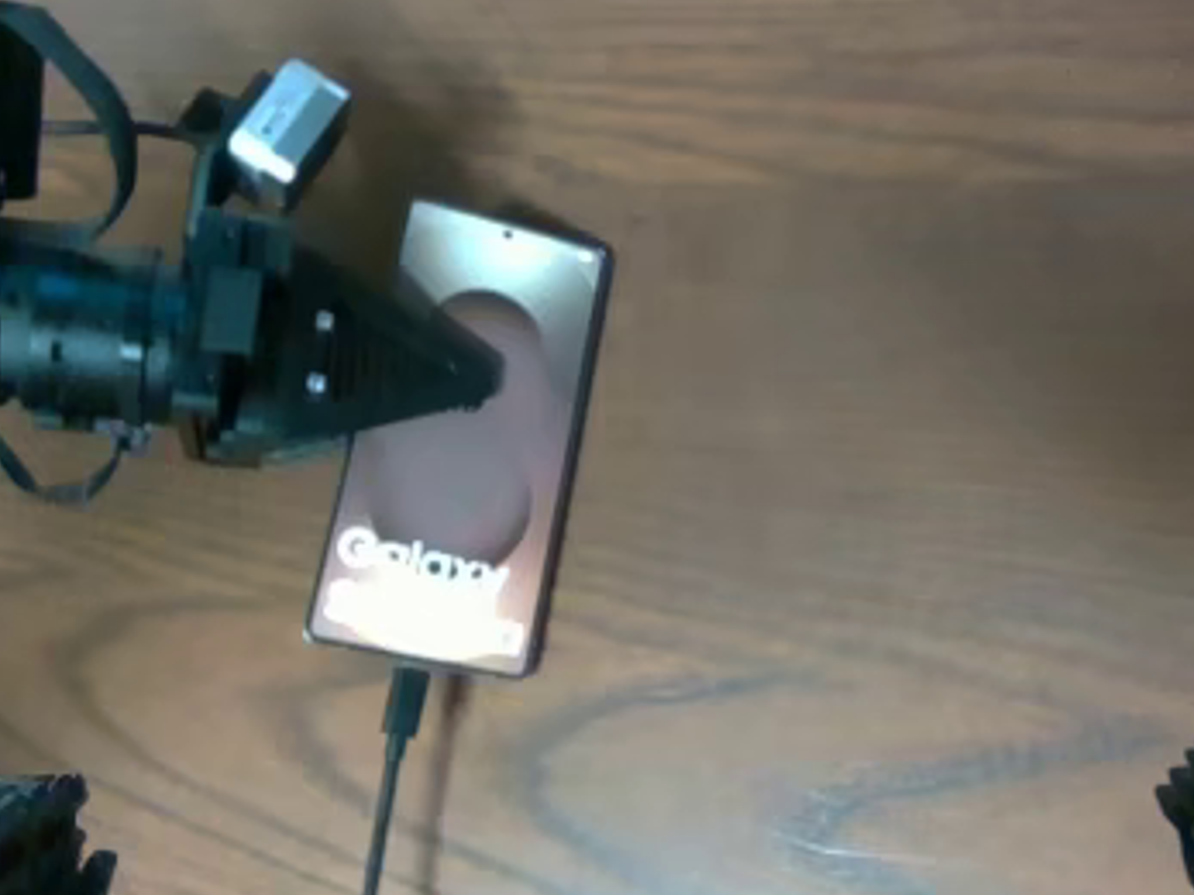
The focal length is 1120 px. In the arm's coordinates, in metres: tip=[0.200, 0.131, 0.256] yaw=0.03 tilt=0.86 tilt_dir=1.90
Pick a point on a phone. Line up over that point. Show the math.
Phone: at (449, 518)
Going straight down, the gripper lands at: (888, 883)
Gap right in the picture ≈ -0.141 m
Gap up in the picture ≈ 0.121 m
Picture right, in the arm's axes = (cos(yaw), sin(yaw)) = (cos(0.03), sin(0.03)) = (1.000, 0.030)
Picture up, in the arm's axes = (-sin(yaw), cos(yaw)) = (-0.030, 1.000)
Move = gap right × picture right + gap up × picture up = -0.141 × (1.000, 0.030) + 0.121 × (-0.030, 1.000) = (-0.145, 0.117) m
New position = tip + move = (0.200, 0.131) + (-0.145, 0.117) = (0.055, 0.248) m
Distance to move = √((-0.145)² + 0.117²) = 0.186 m
Lined up before moving (within 0.02 m)? 0.186 ≥ 0.02, so no
